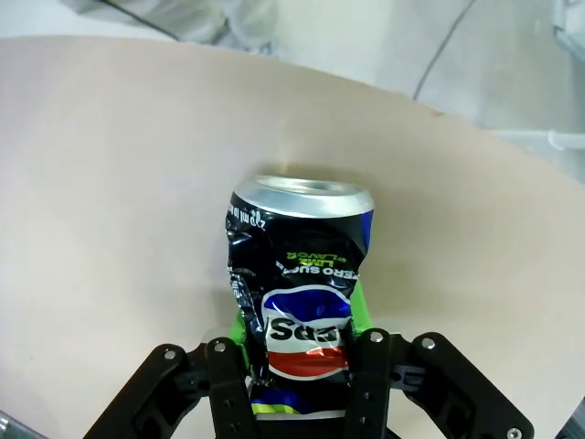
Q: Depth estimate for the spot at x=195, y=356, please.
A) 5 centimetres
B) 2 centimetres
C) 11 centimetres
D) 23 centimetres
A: C
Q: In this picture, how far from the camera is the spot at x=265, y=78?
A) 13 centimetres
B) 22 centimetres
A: A
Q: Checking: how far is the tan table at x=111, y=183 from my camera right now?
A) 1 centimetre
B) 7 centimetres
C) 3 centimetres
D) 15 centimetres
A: D
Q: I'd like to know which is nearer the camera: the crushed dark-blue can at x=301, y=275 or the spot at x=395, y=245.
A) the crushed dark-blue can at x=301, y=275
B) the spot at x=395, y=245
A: A
